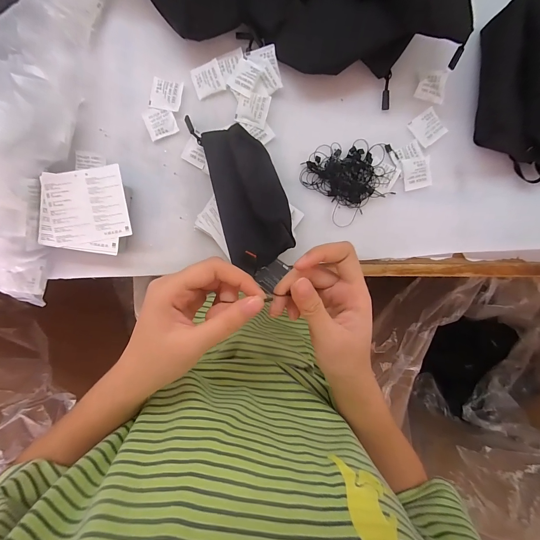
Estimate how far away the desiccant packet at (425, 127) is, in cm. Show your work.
Endpoints: (414, 137), (439, 118)
Actual size ≈ 4.2 cm
Apparent size = √((439 − 414)² + (137 − 118)²) = 31 px
Focal length ≈ 290 px
Depth = focal length × actual size / apparent size = 290 × 4.2 / 31 = 39.3 cm
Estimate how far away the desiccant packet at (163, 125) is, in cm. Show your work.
Endpoints: (148, 108), (161, 139)
Actual size ≈ 4.4 cm
Apparent size = √((161 − 148)² + (139 − 108)²) = 34 px
Depth = focal length × actual size / apparent size = 290 × 4.4 / 34 = 37.5 cm
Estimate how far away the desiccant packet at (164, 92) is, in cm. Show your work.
Endpoints: (150, 91), (181, 98)
Actual size ≈ 4.1 cm
Apparent size = √((181 − 150)² + (98 − 91)²) = 32 px
Depth = focal length × actual size / apparent size = 290 × 4.1 / 32 = 37.2 cm
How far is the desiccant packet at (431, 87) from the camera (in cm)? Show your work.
Endpoints: (441, 70), (432, 103)
Actual size ≈ 4.5 cm
Apparent size = √((441 − 432)² + (103 − 70)²) = 34 px
Depth = focal length × actual size / apparent size = 290 × 4.5 / 34 = 38.4 cm
